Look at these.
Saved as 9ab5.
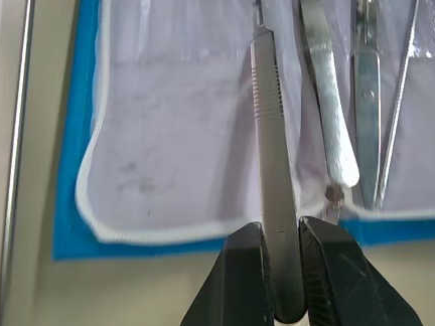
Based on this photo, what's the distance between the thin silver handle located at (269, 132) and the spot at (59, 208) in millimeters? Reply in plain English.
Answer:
Straight line: 73 mm.
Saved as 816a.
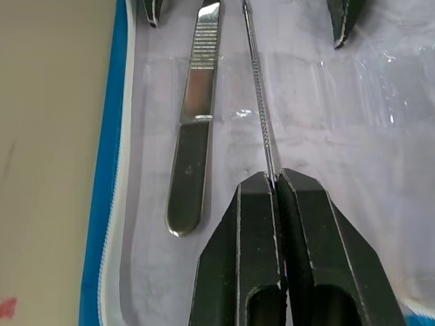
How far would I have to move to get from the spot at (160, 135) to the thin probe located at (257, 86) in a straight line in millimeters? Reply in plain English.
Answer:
I'd say 41 mm.
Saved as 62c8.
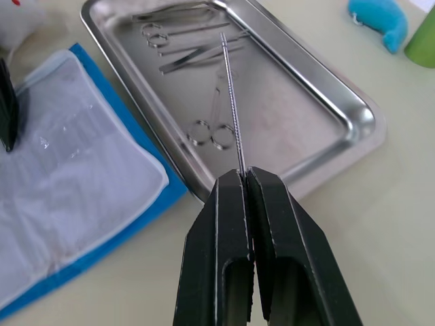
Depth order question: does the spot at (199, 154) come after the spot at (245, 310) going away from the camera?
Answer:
Yes
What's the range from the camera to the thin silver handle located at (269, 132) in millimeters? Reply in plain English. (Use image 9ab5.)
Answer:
Around 118 mm.
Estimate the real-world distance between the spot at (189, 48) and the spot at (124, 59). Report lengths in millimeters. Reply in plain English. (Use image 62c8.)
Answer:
Straight line: 74 mm.
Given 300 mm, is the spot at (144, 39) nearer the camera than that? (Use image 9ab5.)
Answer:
Yes
